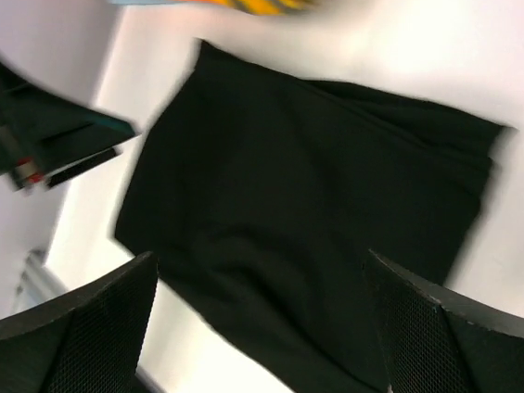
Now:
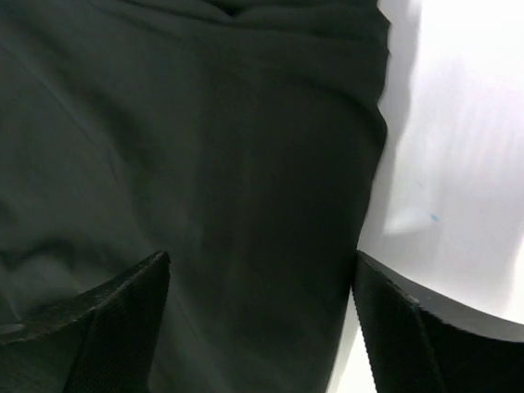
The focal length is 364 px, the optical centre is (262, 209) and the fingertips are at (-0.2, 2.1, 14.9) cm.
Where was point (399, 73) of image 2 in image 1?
[497, 190]
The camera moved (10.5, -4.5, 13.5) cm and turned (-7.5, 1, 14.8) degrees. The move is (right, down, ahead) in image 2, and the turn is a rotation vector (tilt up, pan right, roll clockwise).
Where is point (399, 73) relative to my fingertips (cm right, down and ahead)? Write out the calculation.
Same point in image 1: (497, 190)
Lens distortion: small
With the camera's turn undone = (497, 190) rotated by (7.5, -1, -14.8) degrees = (475, 83)
Disparity in x = 475 - 399 = 76 px
Pixels from centre = 475 - 262 = 213 px
Depth = (focal length × move right - pixels from centre × move ahead) / disparity = (364 × 10.5 - 213 × 13.5) / 76 = (3822 - 2875.5) / 76 = 946.5 / 76 = 12.5 cm
Right of the camera = (x - centre x) × depth / focal length = (399 - 262) × 12.5 / 364 = 4.7 cm
Down from the camera = (y - centre y) × depth / focal length = (73 - 209) × 12.5 / 364 = -4.7 cm
From the fingertips = (right, down, depth) - fingertips = (4.7, -4.7, 12.5) - (-0.2, 2.1, 14.9) = (4.9, -6.8, -2.4) cm
Would the fingertips close on that exact spot? no
